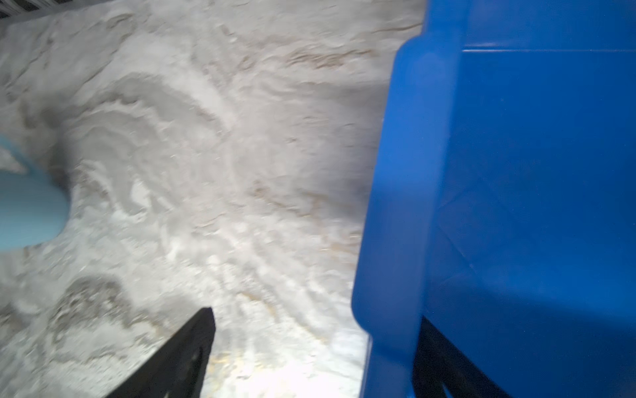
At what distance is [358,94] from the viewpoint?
0.176 m

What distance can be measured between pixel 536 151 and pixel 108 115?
389 mm

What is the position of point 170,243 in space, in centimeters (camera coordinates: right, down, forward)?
(-12.8, 4.4, 20.9)

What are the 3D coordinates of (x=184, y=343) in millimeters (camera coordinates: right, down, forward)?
(-39, 45, 72)

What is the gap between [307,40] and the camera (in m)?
0.194

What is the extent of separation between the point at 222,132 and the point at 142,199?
106mm

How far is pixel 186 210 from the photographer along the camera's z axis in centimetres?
20.9

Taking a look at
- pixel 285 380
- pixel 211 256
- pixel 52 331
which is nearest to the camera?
pixel 285 380

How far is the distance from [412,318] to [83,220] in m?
0.329

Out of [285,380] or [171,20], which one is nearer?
[285,380]

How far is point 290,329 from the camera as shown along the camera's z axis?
16.9 centimetres

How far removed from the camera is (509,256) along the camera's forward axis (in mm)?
131

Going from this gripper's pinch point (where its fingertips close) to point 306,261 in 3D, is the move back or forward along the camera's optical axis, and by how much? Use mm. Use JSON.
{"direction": "forward", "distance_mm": 77}

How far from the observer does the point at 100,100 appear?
0.858 feet

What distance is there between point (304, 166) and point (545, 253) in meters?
0.158

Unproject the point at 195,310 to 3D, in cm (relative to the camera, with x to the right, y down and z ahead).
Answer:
(-9.7, 9.5, 19.3)

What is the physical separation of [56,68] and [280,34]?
322mm

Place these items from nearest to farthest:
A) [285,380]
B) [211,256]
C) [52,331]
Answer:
[285,380] → [211,256] → [52,331]

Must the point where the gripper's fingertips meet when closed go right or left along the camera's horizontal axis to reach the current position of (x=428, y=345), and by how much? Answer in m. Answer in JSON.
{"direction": "right", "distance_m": 0.043}

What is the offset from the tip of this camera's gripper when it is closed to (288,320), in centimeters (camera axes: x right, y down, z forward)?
(-1.4, 4.1, 7.6)

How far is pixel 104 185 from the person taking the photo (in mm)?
243

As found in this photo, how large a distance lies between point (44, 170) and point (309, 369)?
37.6cm

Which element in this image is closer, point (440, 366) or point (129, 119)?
point (440, 366)

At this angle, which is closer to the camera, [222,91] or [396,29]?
[396,29]

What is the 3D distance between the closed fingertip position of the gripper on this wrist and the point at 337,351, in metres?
0.087

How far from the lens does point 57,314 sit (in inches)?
9.41

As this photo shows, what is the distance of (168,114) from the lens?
0.229 meters
